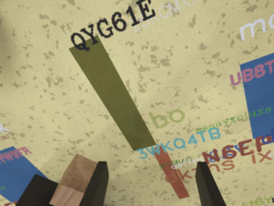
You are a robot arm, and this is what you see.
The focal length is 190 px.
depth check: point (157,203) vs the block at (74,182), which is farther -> I'd go with point (157,203).
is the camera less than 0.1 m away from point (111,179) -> No
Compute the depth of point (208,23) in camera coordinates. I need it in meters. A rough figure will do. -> Point (208,23) sits about 0.10 m away.
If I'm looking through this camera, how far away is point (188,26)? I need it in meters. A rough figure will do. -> Its depth is about 0.10 m.
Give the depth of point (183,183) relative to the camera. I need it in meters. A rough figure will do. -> It's about 0.18 m away.
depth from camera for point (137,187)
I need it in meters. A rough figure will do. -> That's 0.18 m.
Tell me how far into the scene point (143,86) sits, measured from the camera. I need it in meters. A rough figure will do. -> About 0.12 m.
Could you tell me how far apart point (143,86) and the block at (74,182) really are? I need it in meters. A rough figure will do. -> They're about 0.09 m apart.
